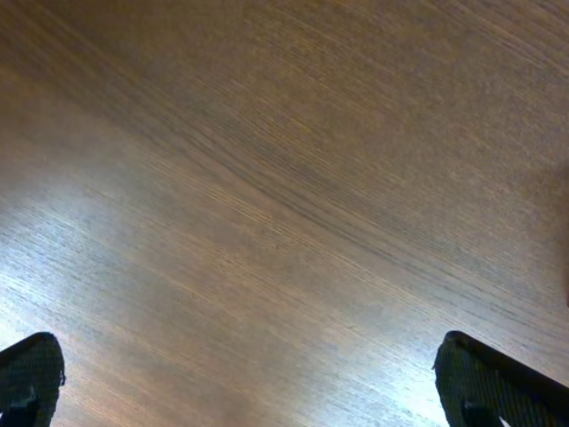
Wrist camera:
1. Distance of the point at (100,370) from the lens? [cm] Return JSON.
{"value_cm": 36.5}
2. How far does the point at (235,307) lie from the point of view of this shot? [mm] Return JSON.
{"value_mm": 332}
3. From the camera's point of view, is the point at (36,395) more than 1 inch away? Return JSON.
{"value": true}
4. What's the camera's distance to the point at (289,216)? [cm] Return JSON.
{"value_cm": 30.3}
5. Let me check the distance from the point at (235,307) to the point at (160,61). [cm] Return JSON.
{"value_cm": 20.7}
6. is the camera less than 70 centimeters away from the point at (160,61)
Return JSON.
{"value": true}
